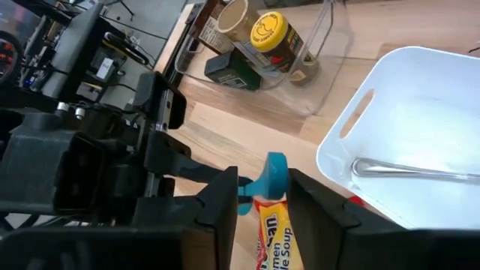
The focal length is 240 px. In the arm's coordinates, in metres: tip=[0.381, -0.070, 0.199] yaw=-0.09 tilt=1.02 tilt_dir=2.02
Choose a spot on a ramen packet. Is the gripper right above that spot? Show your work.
Ramen packet: pixel (274, 232)
Spot straight below the gripper: (377, 222)
Offset right in the image ≈ -0.090 m
Offset up in the image ≈ -0.009 m
Image right, in the arm's axes = (cos(yaw), sin(yaw)) = (cos(-0.09), sin(-0.09)) = (0.996, -0.090)
Image up, in the arm's axes = (-sin(yaw), cos(yaw)) = (0.090, 0.996)
Move = offset right × image right + offset up × image up = -0.090 × (0.996, -0.090) + (-0.009) × (0.090, 0.996) = (-0.090, -0.001) m
Target = tip + move = (0.381, -0.070) + (-0.090, -0.001) = (0.291, -0.071) m
Length of the move = √((-0.090)² + (-0.001)²) = 0.090 m
Lined up (within 0.02 m)? 0.090 ≥ 0.02, so no
